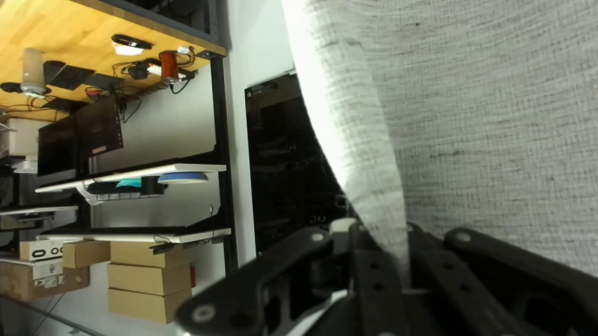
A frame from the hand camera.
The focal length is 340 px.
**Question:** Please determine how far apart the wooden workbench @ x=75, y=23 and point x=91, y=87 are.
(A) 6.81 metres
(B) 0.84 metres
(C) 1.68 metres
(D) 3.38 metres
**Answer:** B

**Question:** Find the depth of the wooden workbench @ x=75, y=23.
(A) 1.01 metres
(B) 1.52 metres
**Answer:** B

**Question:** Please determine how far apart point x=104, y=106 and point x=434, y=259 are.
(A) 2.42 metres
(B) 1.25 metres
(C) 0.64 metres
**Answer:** A

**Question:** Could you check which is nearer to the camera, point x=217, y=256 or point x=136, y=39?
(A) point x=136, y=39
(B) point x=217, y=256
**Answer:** A

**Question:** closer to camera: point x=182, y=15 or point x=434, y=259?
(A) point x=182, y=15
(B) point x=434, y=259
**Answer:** B

